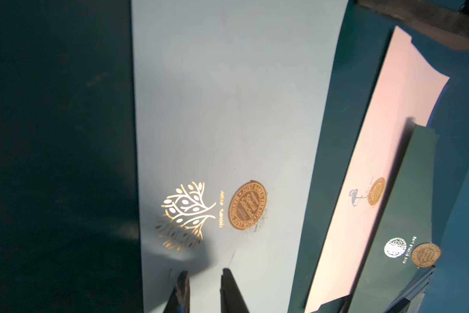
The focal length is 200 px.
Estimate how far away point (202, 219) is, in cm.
9.0
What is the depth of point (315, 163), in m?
0.124
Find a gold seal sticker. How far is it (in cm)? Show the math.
Pixel: (376, 190)
Opposite edges: (370, 204), (383, 178)
Apparent size = √((383 - 370)² + (204 - 178)²) = 29 px
True size ≈ 2.5 cm
Depth = focal length · true size / apparent size = 200 · 2.5 / 29 = 17.2 cm
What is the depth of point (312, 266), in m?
0.158
